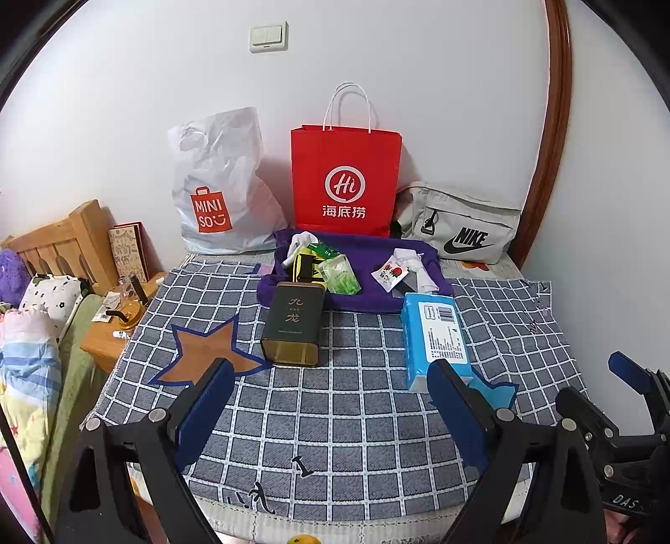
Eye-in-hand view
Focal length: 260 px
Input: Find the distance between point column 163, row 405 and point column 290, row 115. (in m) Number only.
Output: 0.646
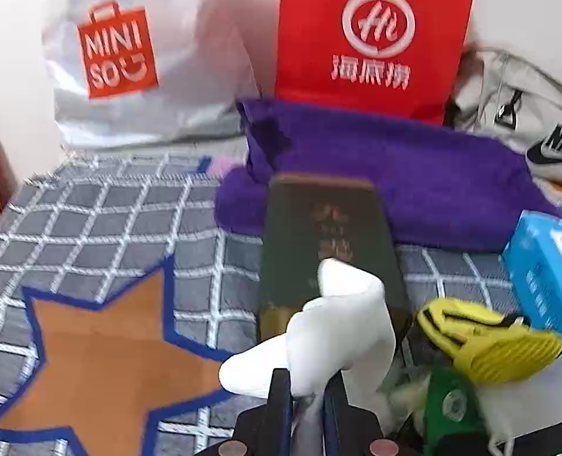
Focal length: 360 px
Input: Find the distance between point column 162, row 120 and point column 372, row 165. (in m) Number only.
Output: 0.237
